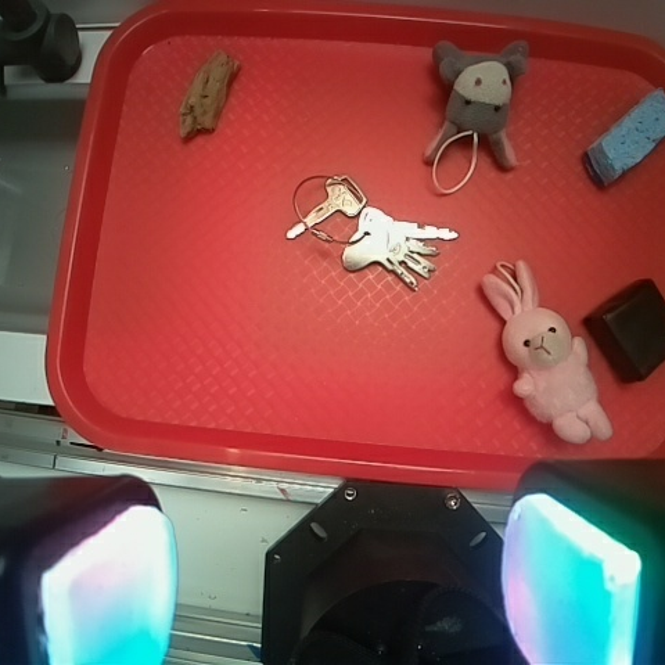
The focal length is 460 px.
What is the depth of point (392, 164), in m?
0.297
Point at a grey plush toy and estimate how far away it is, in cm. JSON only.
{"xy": [474, 93], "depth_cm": 26.2}
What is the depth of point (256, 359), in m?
0.288
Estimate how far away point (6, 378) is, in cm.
29.8
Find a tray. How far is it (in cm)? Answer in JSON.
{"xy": [237, 362], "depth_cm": 28.9}
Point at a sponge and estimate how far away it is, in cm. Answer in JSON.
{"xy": [633, 137], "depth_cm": 27.1}
